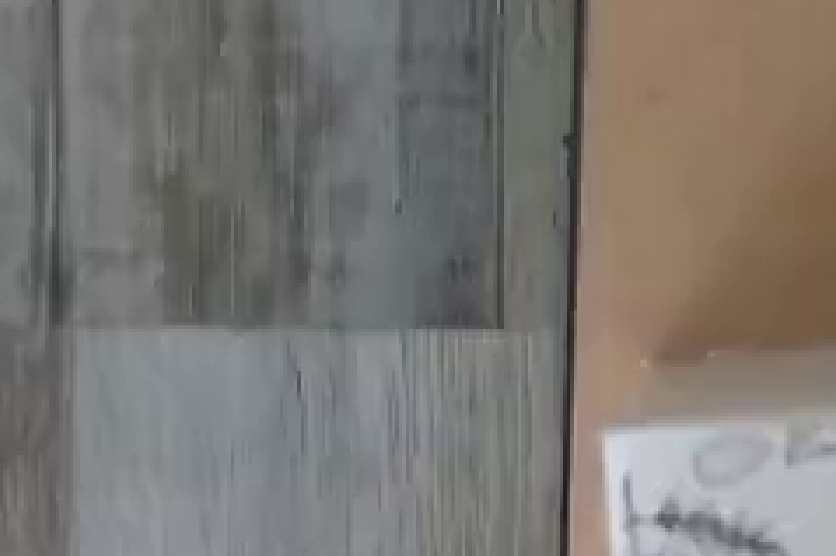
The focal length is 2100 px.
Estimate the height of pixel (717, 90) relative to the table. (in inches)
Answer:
It's 0.0 inches up.
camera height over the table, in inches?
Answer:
The camera is at 13.0 inches.
